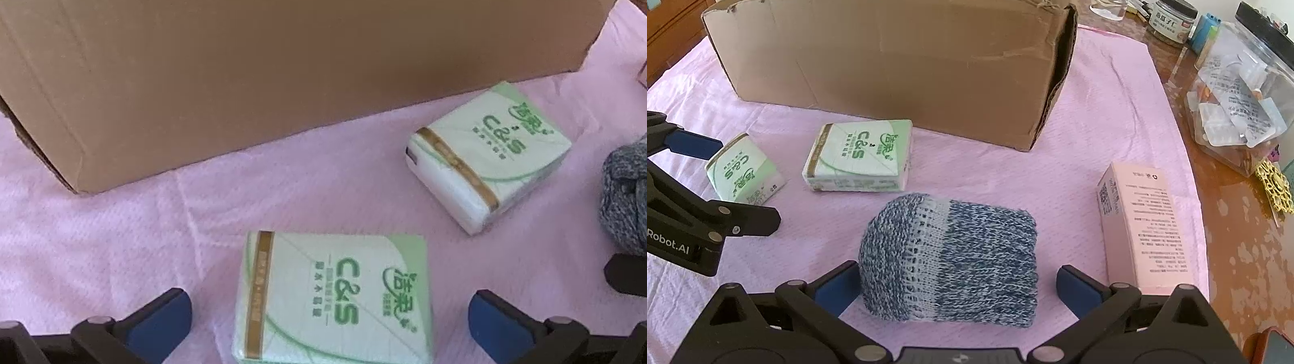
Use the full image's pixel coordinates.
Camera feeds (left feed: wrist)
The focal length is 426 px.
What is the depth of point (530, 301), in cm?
14.8
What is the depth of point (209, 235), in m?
0.162
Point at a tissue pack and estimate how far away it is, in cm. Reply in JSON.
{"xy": [334, 302], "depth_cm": 12.8}
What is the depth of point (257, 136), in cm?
17.7
